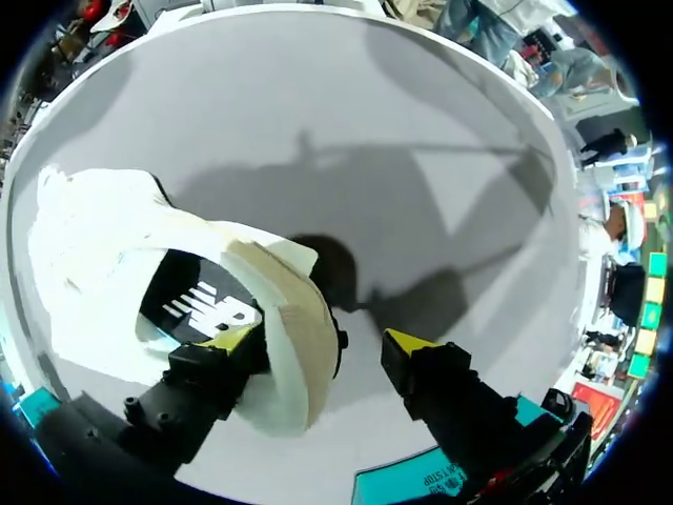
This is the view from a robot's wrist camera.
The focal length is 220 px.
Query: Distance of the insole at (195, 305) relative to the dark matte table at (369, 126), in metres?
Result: 0.202 m
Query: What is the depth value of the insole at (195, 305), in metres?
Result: 0.138 m
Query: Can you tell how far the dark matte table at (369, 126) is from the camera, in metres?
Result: 0.171 m
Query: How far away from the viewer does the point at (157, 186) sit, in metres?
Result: 0.140 m
